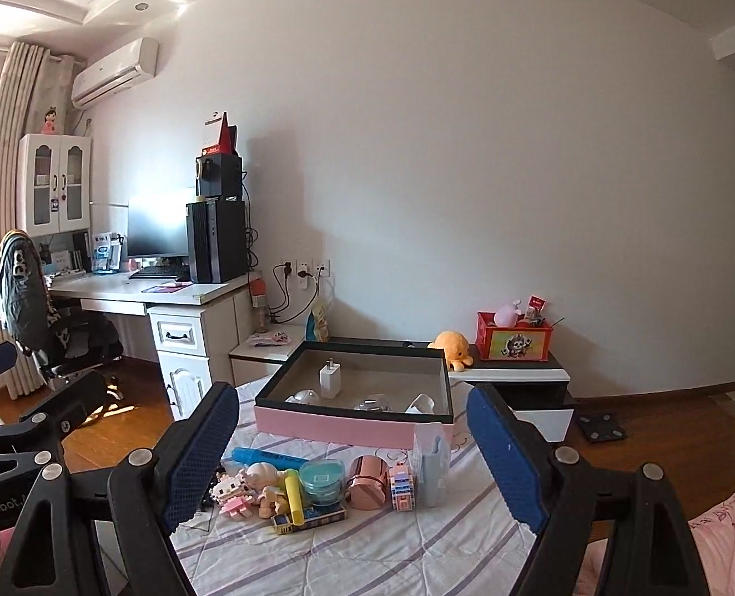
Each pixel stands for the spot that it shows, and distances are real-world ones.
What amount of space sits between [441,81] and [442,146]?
1.142ft

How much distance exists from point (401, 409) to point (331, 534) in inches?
10.48

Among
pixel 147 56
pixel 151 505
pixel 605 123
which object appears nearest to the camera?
pixel 151 505

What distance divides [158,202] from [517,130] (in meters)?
1.887

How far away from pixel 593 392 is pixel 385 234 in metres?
1.487

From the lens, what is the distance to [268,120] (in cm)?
154.6

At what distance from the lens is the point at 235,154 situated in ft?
4.771

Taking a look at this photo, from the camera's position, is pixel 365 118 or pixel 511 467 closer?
pixel 511 467

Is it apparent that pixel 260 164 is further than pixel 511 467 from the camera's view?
Yes

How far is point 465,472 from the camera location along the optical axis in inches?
15.06

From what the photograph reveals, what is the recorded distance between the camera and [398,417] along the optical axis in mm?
429

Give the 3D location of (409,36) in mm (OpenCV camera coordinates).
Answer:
(234, -1326, 1353)

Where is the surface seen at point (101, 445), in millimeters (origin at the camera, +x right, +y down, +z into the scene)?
(-1323, 749, 1212)

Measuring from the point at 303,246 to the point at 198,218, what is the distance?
0.540 meters

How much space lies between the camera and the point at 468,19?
1.280 metres

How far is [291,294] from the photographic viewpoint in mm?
1697

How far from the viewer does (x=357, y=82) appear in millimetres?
1450

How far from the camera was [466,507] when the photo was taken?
1.055 feet

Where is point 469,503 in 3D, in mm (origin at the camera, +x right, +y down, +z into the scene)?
(119, 233, 327)

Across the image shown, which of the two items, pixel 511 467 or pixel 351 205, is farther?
pixel 351 205

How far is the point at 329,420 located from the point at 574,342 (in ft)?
5.279

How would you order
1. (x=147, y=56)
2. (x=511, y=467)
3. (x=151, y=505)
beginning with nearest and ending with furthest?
(x=151, y=505)
(x=511, y=467)
(x=147, y=56)

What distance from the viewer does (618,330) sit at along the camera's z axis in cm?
151.0
